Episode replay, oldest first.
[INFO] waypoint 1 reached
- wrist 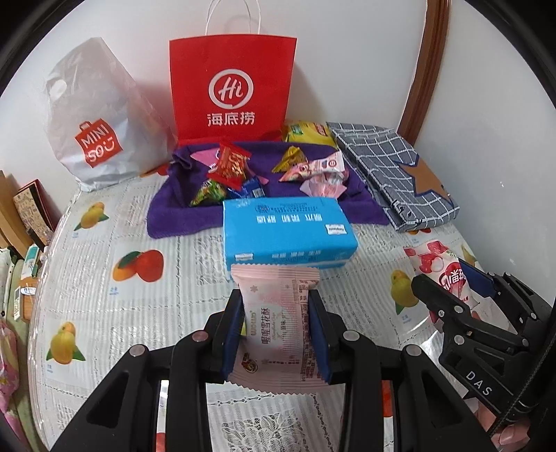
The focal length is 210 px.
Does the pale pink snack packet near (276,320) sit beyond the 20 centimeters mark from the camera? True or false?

False

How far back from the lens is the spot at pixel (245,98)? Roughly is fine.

34 centimeters

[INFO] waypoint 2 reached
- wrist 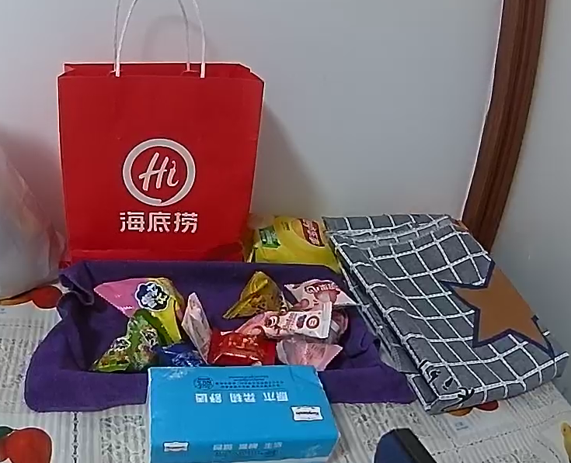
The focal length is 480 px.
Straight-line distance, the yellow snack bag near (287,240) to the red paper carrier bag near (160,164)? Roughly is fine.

22 centimeters

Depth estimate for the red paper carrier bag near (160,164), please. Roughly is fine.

53 centimeters

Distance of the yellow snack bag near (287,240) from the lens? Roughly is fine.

67 centimeters

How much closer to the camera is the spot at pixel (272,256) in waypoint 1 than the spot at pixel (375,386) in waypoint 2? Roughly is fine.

25 centimeters

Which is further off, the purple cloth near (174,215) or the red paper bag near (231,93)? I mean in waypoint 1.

The red paper bag

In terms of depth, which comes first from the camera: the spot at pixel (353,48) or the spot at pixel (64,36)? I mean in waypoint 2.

The spot at pixel (64,36)

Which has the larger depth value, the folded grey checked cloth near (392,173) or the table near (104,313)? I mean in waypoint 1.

The folded grey checked cloth

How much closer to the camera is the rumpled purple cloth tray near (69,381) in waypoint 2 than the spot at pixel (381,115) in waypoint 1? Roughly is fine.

15 centimeters

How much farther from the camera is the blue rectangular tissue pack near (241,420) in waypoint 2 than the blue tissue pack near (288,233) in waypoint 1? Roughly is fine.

12 centimeters

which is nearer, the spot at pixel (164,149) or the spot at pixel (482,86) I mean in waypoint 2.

The spot at pixel (164,149)

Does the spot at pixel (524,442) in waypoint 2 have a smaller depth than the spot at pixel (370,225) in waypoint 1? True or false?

False

